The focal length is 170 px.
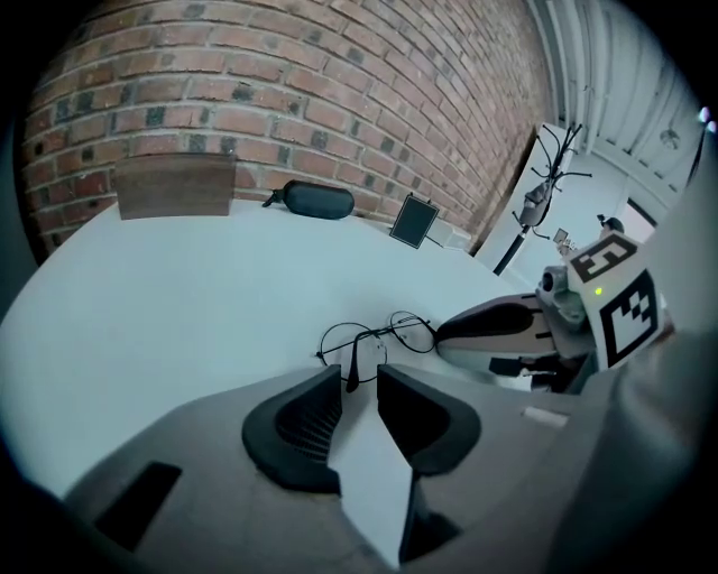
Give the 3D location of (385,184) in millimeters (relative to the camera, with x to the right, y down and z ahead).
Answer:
(81, -312, 492)

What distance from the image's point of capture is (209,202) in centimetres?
20.0

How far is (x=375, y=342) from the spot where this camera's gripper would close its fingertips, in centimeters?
4.3

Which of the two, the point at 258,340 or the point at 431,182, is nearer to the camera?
the point at 258,340

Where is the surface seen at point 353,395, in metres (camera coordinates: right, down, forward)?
(-0.004, 0.081, 0.107)

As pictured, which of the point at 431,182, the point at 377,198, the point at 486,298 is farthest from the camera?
the point at 431,182

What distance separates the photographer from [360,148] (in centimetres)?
37.9

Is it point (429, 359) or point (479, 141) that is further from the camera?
point (479, 141)

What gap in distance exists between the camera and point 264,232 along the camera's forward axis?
0.233 m

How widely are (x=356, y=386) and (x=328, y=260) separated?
16.7 cm

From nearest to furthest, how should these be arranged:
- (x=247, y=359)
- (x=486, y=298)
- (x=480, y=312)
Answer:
(x=247, y=359) < (x=480, y=312) < (x=486, y=298)

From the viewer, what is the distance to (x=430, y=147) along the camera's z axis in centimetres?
46.7

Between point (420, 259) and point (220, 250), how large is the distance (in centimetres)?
37.6

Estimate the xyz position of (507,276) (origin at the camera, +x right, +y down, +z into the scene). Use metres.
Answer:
(1.084, -0.042, 1.009)

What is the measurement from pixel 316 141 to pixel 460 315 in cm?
44.6

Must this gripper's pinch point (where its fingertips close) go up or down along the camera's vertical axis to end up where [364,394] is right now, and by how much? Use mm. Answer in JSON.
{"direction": "down", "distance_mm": 30}

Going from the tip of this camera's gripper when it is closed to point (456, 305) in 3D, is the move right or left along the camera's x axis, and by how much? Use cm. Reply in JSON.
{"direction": "right", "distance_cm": 15.8}

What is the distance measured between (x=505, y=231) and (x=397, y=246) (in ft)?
3.793

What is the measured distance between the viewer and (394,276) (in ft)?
0.881

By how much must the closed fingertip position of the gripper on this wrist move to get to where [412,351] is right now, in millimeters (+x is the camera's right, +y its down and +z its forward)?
(44, 16, 48)

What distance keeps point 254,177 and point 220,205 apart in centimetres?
14.1

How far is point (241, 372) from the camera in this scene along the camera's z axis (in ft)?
0.299

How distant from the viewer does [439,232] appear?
603 mm

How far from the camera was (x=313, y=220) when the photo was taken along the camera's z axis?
1.114ft

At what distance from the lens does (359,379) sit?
0.391 feet

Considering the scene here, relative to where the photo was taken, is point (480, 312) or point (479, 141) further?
point (479, 141)

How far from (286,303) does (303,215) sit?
256 mm
